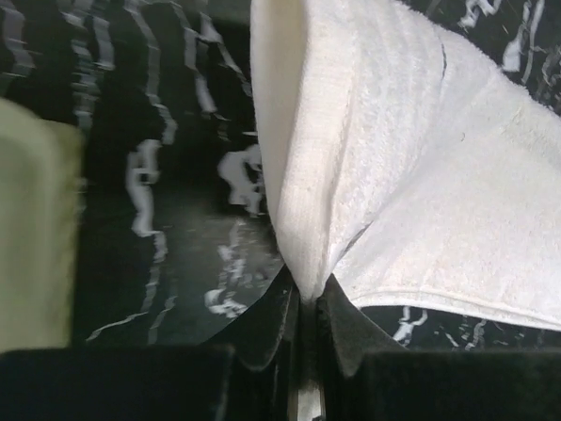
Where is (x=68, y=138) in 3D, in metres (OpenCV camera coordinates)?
(-0.098, -0.033, 0.196)

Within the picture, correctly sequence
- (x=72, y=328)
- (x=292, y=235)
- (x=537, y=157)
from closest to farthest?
(x=292, y=235)
(x=72, y=328)
(x=537, y=157)

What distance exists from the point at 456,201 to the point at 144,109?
200 mm

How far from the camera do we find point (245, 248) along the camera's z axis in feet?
0.801

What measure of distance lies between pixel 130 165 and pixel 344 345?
0.570 feet

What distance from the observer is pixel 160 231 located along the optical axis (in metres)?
0.229

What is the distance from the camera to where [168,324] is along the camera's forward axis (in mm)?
245

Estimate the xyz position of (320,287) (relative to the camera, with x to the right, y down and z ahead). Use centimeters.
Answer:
(1.1, 2.2, 11.3)

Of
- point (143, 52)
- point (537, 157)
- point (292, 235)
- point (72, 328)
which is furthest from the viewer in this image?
point (537, 157)

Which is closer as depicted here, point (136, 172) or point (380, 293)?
point (136, 172)

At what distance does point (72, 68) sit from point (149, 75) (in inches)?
1.31

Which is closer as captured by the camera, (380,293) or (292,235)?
(292,235)

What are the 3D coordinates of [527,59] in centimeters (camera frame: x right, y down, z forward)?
(16.3, -9.9, 25.5)

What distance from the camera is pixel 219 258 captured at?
242 mm

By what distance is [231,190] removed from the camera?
0.233 metres

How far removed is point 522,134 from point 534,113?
0.052ft

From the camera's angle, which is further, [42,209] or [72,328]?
[72,328]

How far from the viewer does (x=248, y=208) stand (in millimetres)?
238

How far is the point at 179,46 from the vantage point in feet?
0.677

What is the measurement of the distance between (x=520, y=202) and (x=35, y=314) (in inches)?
11.89

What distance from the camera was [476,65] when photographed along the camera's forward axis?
23.9cm

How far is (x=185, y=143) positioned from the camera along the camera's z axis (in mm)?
220

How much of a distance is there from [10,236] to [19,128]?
105 millimetres
